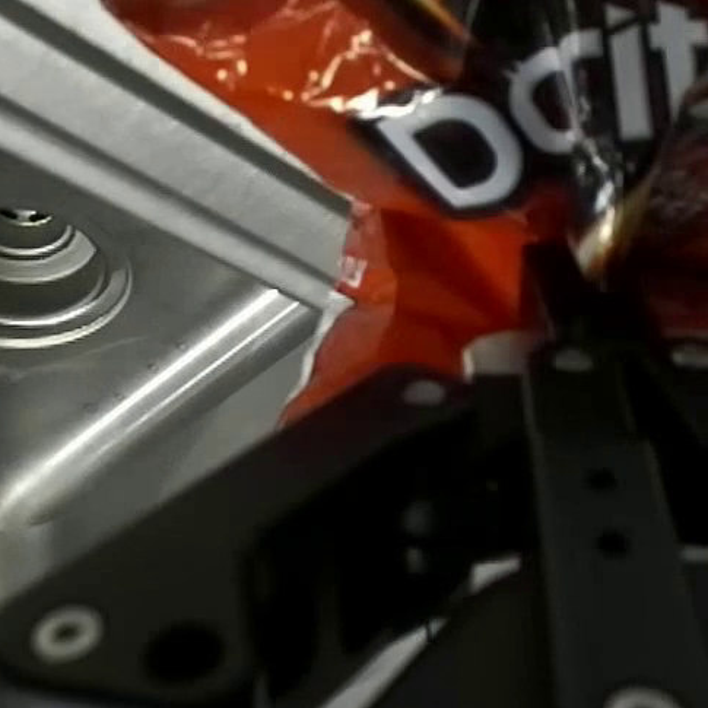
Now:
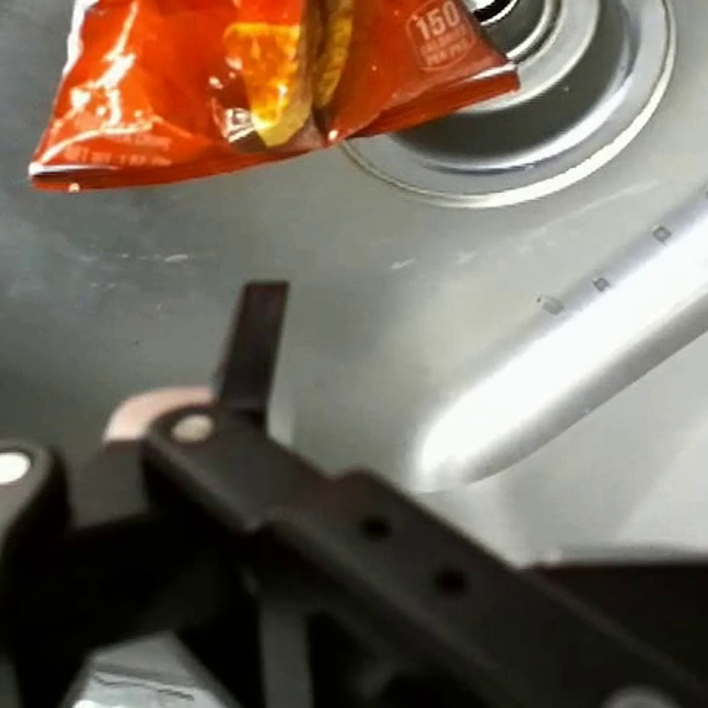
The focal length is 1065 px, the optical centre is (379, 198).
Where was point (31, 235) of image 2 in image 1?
out of view
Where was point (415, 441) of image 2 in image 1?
out of view
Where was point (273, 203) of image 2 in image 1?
out of view
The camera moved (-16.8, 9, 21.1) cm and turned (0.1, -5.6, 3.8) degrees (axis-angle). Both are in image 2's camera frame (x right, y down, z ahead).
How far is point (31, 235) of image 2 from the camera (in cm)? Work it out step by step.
In image 1: out of view, so can't triangulate
Depth by eye ~ 36.1 cm
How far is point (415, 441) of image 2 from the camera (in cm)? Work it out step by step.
In image 1: out of view, so can't triangulate
Depth by eye ~ 44.6 cm
